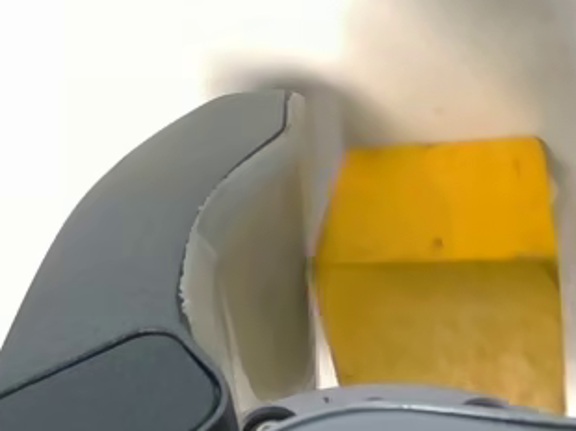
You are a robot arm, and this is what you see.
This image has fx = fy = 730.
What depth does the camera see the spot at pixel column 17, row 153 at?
It's roughly 18 cm from the lens.
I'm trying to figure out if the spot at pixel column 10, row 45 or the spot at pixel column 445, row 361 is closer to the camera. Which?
the spot at pixel column 445, row 361
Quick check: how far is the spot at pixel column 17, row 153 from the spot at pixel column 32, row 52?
roughly 3 cm
